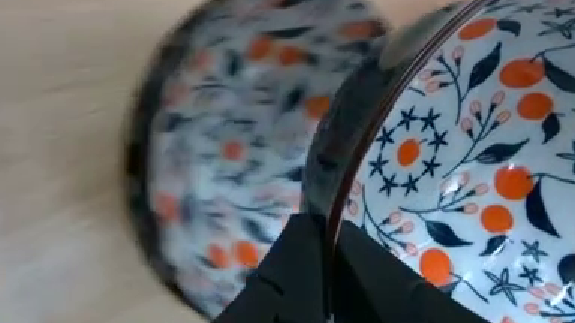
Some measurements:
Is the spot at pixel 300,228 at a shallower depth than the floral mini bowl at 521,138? Yes
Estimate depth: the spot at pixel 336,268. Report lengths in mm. 88 mm
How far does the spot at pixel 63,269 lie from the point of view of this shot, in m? 0.191 m
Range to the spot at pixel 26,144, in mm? 178 mm
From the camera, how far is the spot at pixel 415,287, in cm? 7.3 cm
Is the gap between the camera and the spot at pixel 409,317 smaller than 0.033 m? No
